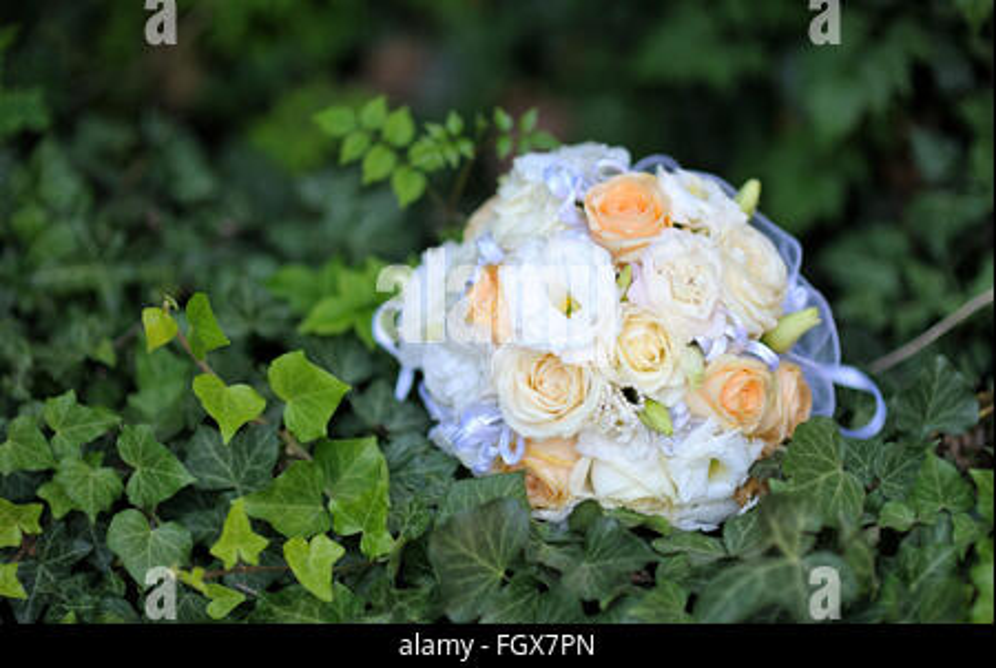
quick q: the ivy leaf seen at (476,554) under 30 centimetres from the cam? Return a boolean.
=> false
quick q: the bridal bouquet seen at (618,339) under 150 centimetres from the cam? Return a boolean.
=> true
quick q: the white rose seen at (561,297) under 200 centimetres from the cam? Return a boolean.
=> true
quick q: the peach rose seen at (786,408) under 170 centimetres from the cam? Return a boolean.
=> true
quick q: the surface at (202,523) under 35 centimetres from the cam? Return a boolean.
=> false
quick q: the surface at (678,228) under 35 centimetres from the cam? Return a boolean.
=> false
